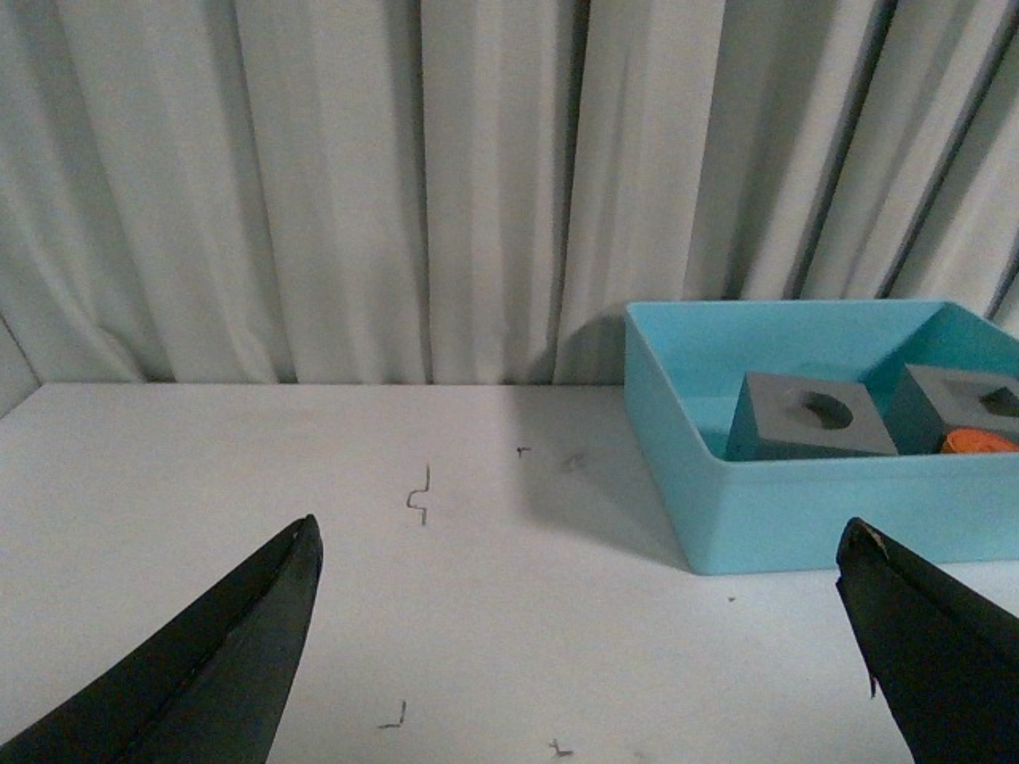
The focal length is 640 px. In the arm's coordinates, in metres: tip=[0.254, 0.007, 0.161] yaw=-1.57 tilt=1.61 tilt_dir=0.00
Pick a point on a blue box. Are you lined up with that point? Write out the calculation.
Blue box: pixel (744, 516)
Going straight down, the gripper lands: below the image
Error right in the image ≈ 0.147 m
Error up in the image ≈ 0.234 m
Image right, in the arm's axes = (cos(yaw), sin(yaw)) = (cos(-1.57), sin(-1.57)) = (0.001, -1.000)
Image up, in the arm's axes = (-sin(yaw), cos(yaw)) = (1.000, 0.001)
Move = error right * image right + error up * image up = 0.147 * (0.001, -1.000) + 0.234 * (1.000, 0.001) = (0.234, -0.147) m
Goal = tip + move = (0.254, 0.007) + (0.234, -0.147) = (0.488, -0.140) m
Distance to move = sqrt(0.234^2 + (-0.147)^2) = 0.276 m
Lined up (within 0.02 m)? 0.276 >= 0.02, so no
